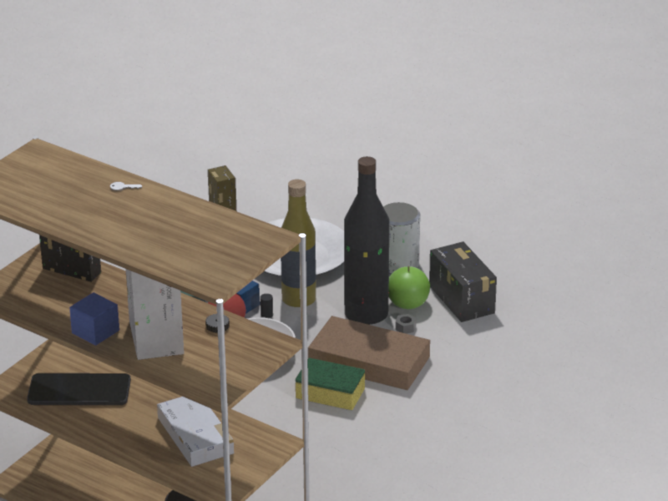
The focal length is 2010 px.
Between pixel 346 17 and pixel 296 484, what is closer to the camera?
pixel 296 484

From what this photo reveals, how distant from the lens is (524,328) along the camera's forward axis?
11.190ft

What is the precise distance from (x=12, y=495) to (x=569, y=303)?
40.49 inches

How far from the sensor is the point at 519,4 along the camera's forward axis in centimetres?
443.6

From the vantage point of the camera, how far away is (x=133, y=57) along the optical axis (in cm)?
423.9

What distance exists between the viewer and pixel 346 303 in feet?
11.24

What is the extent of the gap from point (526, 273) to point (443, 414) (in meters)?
0.43

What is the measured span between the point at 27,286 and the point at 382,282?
722mm

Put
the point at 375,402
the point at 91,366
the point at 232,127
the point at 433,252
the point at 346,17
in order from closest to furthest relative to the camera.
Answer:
the point at 91,366 < the point at 375,402 < the point at 433,252 < the point at 232,127 < the point at 346,17

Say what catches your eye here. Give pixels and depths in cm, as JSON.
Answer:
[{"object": "sponge", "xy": [332, 384], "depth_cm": 321.7}, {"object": "bottle", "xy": [291, 260], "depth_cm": 341.5}]

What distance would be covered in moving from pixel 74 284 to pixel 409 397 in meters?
0.64

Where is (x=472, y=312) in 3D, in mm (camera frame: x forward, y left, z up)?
(3424, -235, -106)

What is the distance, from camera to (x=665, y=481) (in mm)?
3074

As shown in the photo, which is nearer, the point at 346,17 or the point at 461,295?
the point at 461,295

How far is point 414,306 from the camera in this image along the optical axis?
3435mm

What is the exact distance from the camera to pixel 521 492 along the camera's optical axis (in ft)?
10.02

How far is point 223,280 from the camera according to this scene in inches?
102.07

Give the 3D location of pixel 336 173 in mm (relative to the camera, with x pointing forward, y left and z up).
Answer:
(3839, -4, 147)
